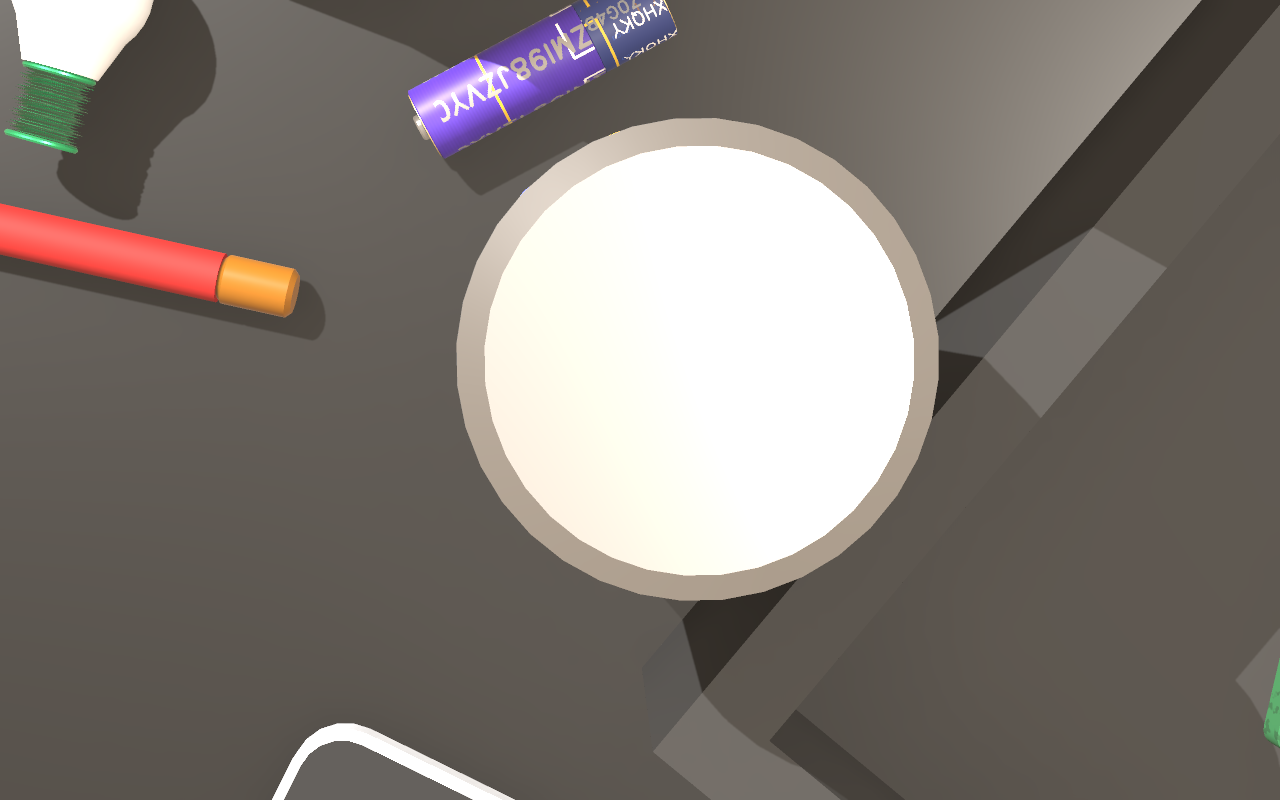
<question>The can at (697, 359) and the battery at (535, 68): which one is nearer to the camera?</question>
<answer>can</answer>
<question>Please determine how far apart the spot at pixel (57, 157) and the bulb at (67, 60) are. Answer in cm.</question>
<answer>2.7</answer>
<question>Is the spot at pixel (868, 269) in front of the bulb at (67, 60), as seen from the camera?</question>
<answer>yes</answer>
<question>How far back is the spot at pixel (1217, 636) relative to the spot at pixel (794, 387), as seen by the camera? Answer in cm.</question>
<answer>12.4</answer>
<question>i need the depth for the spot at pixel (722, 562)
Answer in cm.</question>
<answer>28.8</answer>
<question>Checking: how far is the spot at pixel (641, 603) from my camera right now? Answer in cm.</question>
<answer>41.1</answer>
